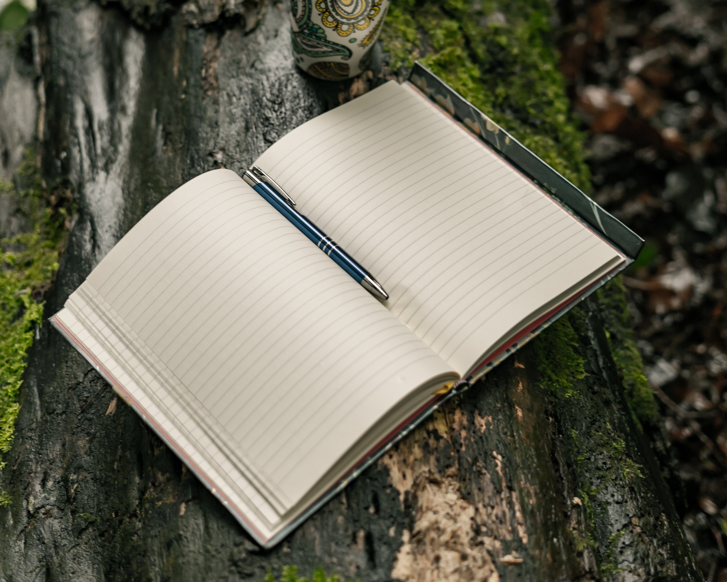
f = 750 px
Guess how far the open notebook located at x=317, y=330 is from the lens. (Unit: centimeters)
45.9
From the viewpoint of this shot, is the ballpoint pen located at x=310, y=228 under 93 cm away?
Yes.
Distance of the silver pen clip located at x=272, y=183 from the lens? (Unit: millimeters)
527
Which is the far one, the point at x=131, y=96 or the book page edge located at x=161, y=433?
point at x=131, y=96
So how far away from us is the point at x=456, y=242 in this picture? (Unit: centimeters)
50.8
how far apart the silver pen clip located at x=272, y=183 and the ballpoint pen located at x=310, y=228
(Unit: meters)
0.047
